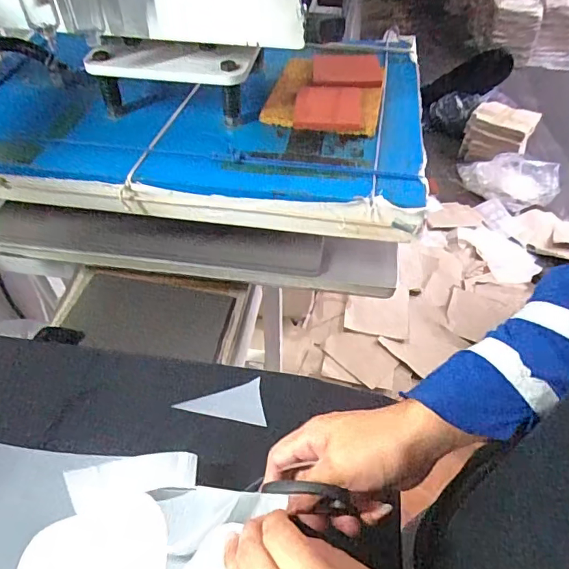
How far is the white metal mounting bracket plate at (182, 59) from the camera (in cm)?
51.1
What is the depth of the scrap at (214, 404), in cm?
43.8
